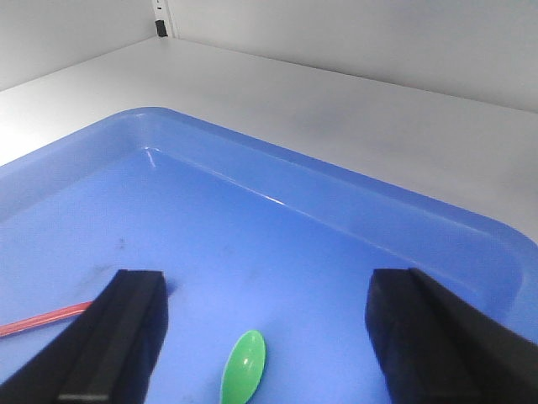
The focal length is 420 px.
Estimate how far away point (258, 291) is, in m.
0.218
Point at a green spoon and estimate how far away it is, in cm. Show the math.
Pixel: (244, 369)
Endpoints: (227, 363), (261, 374)
Apparent span = √((261 - 227)² + (374 - 363)²) = 36 px
Physical span ≈ 1.6 cm
Depth = focal length × physical span / apparent span = 420 × 1.6 / 36 = 18.7 cm
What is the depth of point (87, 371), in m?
0.074
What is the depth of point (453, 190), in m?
0.284
